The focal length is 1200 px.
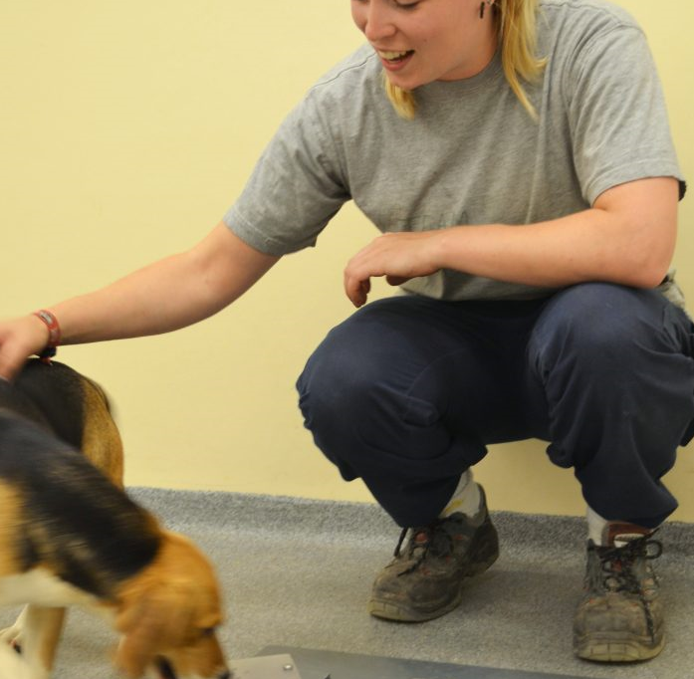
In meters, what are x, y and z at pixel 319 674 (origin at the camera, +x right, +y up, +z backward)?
(-0.04, -0.49, -1.75)

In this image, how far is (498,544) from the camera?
7.24 ft

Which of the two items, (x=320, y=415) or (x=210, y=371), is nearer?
(x=320, y=415)

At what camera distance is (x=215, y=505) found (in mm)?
2681

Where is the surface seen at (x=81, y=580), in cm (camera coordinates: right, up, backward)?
(-33, -30, -148)

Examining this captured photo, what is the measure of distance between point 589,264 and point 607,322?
9 centimetres

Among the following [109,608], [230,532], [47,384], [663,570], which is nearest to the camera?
[109,608]

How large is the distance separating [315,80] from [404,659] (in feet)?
3.94

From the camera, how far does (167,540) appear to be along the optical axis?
1.51 metres

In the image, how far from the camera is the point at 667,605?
6.62 ft

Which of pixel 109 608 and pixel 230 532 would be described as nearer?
pixel 109 608

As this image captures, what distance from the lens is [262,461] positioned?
2.64 metres

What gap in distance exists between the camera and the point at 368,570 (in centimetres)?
232

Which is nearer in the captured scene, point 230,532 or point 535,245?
point 535,245

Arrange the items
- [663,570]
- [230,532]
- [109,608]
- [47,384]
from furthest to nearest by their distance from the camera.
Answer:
1. [230,532]
2. [663,570]
3. [47,384]
4. [109,608]

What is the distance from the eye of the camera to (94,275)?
8.90 ft

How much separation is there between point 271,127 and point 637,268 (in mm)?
1047

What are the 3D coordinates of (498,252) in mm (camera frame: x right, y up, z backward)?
(216, 125, -1707)

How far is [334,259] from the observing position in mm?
2465

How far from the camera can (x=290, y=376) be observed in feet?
8.46

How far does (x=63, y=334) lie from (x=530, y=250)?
0.73 m

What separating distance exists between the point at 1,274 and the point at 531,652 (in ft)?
5.22

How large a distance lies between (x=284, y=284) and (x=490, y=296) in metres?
0.69
